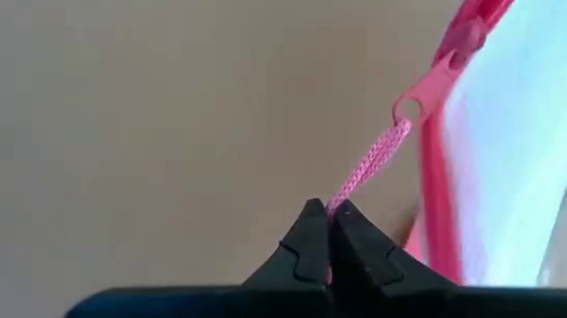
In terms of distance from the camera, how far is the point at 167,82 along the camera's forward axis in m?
0.17

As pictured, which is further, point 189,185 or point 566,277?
point 566,277

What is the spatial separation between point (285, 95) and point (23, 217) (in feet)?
0.44

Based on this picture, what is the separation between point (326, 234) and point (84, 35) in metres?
0.14

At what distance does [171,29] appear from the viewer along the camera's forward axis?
170 millimetres

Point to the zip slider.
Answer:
(424, 95)

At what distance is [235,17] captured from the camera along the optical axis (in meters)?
0.19

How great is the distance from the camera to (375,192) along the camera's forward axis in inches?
8.88

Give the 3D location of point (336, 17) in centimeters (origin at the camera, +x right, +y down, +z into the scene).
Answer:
(3.5, -9.3, 22.2)

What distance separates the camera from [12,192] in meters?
0.14

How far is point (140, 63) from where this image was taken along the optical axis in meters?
0.16

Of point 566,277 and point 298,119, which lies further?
point 566,277

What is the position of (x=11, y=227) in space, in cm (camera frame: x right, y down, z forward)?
(-10.5, 2.7, 13.5)

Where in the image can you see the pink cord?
(344,195)

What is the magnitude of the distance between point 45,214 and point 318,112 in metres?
0.14

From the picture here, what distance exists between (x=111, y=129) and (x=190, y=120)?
3.5 cm

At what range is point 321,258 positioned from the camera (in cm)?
6.8

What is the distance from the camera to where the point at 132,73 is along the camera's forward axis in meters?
0.16

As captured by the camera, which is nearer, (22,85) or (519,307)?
(519,307)
